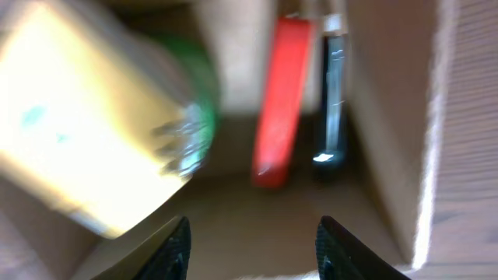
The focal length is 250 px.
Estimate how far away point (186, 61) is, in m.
0.13
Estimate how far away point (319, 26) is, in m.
0.16
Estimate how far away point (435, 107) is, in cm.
8.2
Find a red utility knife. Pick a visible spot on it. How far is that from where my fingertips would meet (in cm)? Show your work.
Where the fingertips would meet: pixel (248, 229), depth ≈ 9.5 cm
Red utility knife: pixel (278, 117), depth ≈ 15.1 cm
Forward = object depth − fingertip depth = 15.1 − 9.5 = 5.6 cm
Right of the fingertips ≈ 1.8 cm
Down from the fingertips ≈ -4.7 cm
Straight-line distance = √(forward² + right² + down²) = √(5.6² + 1.8² + (-4.7)²) = 7.5 cm
